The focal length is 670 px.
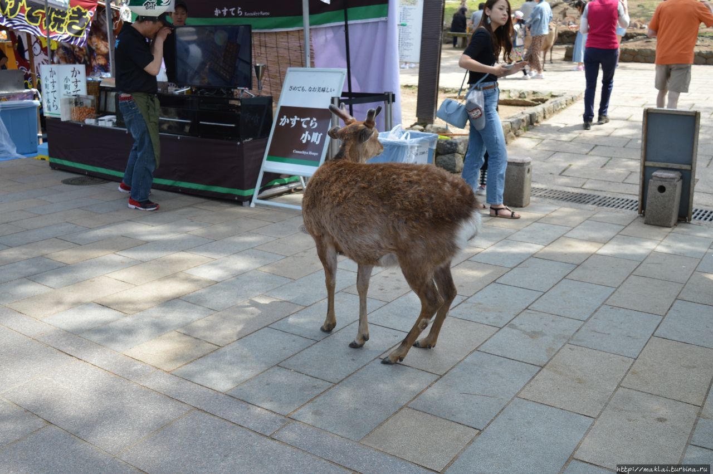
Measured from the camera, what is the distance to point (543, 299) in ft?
16.1

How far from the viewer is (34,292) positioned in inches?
197

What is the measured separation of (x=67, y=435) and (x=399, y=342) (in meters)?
1.98

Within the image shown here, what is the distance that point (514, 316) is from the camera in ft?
15.1

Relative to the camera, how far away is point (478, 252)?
5.96 meters

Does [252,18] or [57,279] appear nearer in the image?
[57,279]

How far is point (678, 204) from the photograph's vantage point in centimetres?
671

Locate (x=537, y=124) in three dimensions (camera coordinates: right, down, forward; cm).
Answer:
(294, -183, 1080)

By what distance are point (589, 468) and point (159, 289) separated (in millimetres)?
3384

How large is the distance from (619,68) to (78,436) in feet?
56.2

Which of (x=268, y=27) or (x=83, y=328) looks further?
(x=268, y=27)

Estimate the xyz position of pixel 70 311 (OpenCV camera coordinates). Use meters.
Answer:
(-2.01, 0.52, 4.67)

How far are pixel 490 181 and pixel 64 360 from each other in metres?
4.47

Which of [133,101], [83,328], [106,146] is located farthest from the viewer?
[106,146]

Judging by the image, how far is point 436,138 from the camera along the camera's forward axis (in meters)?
7.11

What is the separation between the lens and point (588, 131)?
33.9 feet

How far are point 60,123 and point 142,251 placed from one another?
406 centimetres

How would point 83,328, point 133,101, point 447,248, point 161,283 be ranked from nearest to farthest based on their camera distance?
point 447,248 < point 83,328 < point 161,283 < point 133,101

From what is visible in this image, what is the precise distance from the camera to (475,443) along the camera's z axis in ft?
10.3

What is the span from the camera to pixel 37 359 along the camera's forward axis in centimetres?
395

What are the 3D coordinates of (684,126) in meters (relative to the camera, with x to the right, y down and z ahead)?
(3.31, -1.11, 6.70)

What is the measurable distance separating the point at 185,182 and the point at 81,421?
16.0 feet

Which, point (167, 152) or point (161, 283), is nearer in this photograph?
point (161, 283)
